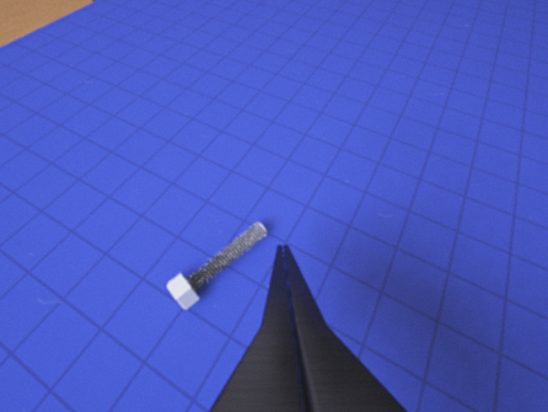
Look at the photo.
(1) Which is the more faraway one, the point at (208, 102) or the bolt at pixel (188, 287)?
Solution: The point at (208, 102)
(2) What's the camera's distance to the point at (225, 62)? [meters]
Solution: Approx. 0.315 m
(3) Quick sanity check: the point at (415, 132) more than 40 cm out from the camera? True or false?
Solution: False
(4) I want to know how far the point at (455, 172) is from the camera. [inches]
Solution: Approx. 9.1 in
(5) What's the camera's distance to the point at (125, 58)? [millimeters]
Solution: Approx. 318 mm
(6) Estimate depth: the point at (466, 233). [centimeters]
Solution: Approx. 20.2 cm
